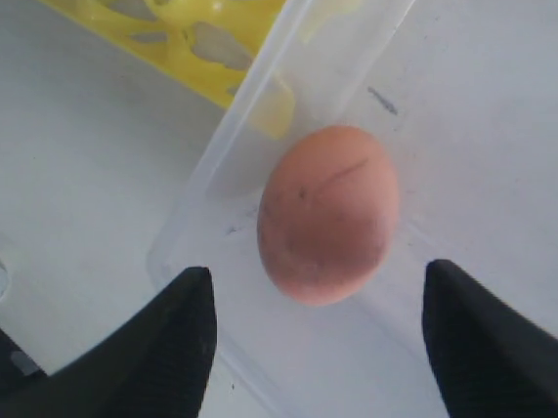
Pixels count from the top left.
Prompt: What's the brown egg near (328,213)'s width? Use a full sentence.
Response: Edge to edge, the brown egg near (328,213) spans 4.1 cm.

